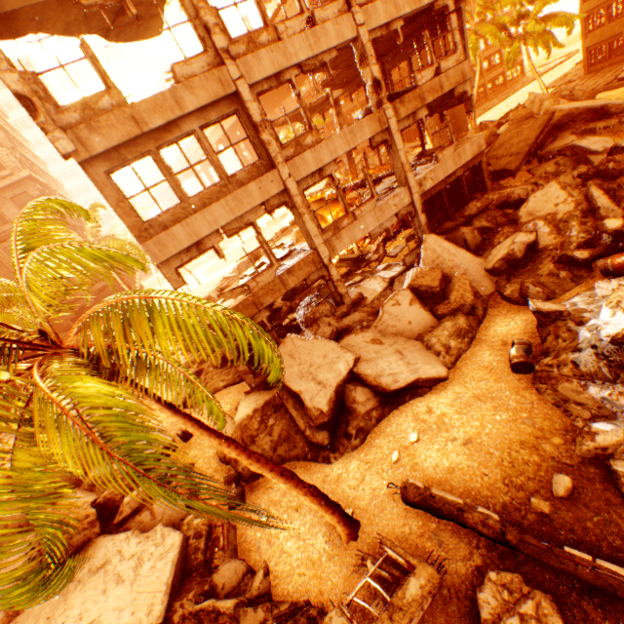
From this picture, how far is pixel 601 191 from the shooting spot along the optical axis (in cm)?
1029

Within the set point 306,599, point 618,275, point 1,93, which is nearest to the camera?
point 306,599

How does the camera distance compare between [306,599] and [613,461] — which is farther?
[306,599]

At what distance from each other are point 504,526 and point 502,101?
53875 millimetres

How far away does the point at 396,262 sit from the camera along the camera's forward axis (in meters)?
14.5

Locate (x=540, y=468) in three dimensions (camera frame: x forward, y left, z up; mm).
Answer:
(6391, -4683, -3205)

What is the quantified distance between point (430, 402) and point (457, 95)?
1313 cm

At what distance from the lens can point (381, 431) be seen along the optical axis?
28.7 feet

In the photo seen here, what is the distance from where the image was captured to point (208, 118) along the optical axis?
9.09 m

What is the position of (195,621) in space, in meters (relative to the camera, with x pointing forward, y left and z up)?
(6.62, 2.47, -6.57)

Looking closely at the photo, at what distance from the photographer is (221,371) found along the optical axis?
15164 millimetres

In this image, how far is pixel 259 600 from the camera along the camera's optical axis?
7.14 m

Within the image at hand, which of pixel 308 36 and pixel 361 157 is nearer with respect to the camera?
pixel 308 36

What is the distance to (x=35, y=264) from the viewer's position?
3.73m

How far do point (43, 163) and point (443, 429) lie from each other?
185ft

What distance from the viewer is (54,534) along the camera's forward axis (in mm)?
4387

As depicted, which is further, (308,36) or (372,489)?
(308,36)

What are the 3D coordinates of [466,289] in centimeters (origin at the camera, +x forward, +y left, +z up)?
(1052, -521, 77)

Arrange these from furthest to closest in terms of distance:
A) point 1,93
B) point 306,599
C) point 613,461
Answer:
point 1,93 → point 306,599 → point 613,461

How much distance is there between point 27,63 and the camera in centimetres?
5709

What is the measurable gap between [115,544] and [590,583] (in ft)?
35.4

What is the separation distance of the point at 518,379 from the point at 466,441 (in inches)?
95.5

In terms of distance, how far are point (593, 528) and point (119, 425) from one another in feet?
25.2
